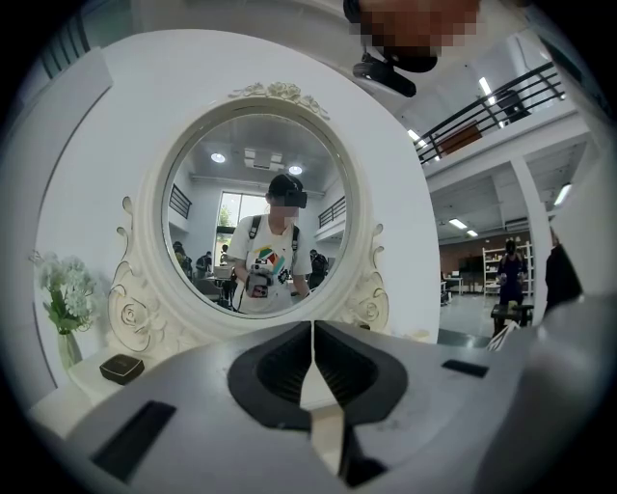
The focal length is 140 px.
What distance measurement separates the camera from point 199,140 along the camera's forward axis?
267 mm

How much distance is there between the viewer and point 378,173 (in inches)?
17.59

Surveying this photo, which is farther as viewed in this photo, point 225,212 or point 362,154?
point 362,154

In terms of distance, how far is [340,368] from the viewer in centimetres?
7.1

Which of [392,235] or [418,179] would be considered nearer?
[392,235]

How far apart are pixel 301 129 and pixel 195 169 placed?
328mm

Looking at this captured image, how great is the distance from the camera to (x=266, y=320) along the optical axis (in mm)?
257

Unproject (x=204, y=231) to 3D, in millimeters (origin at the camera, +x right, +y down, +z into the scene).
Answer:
(-216, -34, 261)

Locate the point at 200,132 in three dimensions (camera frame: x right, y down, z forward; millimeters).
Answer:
(-278, -291, 257)

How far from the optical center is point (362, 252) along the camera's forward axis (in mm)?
340

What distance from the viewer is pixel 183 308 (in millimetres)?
191

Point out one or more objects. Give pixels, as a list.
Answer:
- dark box (123,367)
- round mirror (255,192)

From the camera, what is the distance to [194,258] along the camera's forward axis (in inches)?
9.62

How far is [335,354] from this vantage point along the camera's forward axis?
7.6 centimetres

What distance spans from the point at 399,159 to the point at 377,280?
60.9 centimetres

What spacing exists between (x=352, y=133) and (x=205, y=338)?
69.6 centimetres

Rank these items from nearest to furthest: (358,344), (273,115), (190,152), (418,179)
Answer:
(358,344) → (190,152) → (273,115) → (418,179)

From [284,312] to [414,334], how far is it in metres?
0.40
